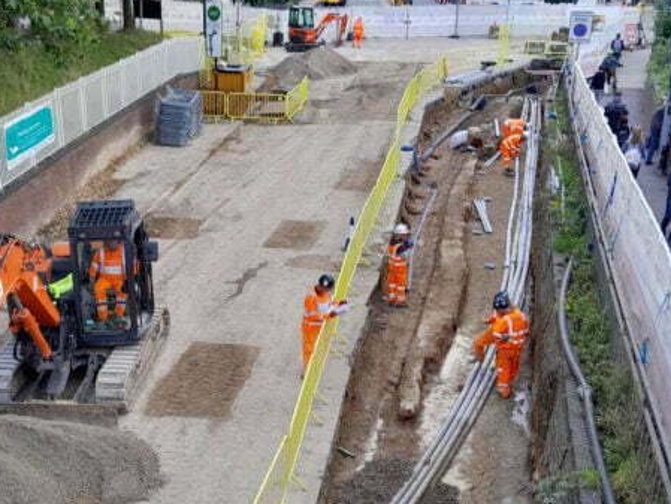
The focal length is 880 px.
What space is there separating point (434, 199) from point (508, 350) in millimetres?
9588

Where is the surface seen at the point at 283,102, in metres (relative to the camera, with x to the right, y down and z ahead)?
(-1.68, -4.71, 28.06)

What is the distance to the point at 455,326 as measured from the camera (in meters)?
15.2

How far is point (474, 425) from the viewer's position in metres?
12.1

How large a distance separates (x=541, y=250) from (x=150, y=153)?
37.1 ft

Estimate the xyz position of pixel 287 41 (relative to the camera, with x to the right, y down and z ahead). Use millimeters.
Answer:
(-2413, -10410, 44155)

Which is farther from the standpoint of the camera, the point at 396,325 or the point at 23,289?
the point at 396,325

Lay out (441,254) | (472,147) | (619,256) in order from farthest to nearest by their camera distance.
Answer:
1. (472,147)
2. (441,254)
3. (619,256)

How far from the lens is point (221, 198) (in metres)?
19.9

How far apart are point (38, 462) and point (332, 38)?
41.1 meters

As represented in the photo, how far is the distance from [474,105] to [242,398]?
76.7ft

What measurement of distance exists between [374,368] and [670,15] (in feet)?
98.6

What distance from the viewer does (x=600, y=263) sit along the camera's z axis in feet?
45.3

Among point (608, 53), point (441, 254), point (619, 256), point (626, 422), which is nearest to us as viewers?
point (626, 422)

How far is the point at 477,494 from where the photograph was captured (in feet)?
35.2

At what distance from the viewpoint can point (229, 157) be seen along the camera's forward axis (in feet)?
76.9

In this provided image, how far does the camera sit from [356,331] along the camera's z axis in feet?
43.8

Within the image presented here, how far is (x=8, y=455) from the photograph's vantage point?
8867mm

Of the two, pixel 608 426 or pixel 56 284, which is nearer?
pixel 608 426

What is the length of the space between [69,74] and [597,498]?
61.6 feet

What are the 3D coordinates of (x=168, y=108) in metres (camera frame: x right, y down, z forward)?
(-4.66, -3.99, 24.37)

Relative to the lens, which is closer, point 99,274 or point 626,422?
point 626,422

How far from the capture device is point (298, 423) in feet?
34.1
